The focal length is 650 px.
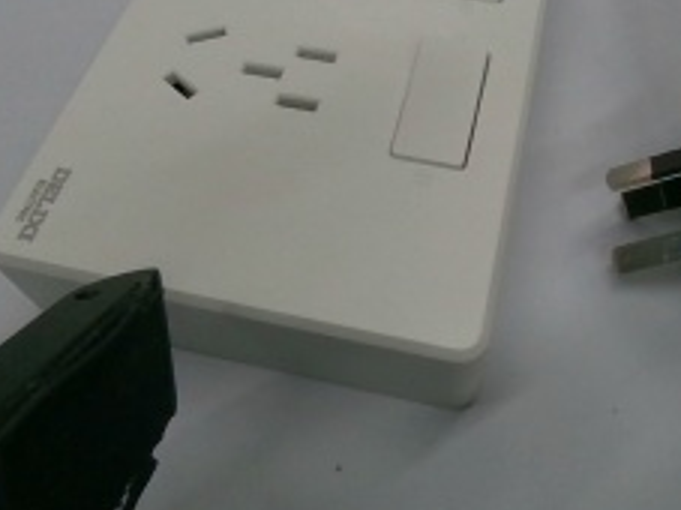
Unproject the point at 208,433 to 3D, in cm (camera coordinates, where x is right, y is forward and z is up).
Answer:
(-2.4, 12.3, -3.3)

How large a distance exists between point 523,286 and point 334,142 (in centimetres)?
4.8

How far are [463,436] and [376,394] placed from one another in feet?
0.059

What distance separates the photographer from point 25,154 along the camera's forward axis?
15.8 centimetres

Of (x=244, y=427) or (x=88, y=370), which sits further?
(x=244, y=427)

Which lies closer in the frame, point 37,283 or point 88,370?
point 88,370

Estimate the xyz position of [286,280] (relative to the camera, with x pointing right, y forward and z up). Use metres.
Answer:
(-0.009, 0.108, -0.004)

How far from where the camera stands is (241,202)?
0.379 feet

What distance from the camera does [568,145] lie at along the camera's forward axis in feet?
0.481

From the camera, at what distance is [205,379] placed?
128 mm

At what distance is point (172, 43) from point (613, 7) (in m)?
0.113

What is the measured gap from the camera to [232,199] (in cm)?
11.6

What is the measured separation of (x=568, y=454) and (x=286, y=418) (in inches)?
2.05

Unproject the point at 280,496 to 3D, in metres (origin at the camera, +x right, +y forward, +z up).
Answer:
(-0.010, 0.116, -0.043)

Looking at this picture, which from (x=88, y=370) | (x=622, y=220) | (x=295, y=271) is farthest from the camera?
(x=622, y=220)

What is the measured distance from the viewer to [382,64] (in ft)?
0.422

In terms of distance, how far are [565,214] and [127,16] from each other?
0.102 meters

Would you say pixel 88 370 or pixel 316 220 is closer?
pixel 88 370

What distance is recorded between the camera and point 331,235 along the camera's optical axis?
0.364ft

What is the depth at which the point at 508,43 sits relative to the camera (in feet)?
0.424

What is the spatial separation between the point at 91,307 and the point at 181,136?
5.3cm

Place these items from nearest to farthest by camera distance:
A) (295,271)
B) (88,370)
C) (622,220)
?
(88,370) → (295,271) → (622,220)

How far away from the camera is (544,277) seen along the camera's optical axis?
0.131 m
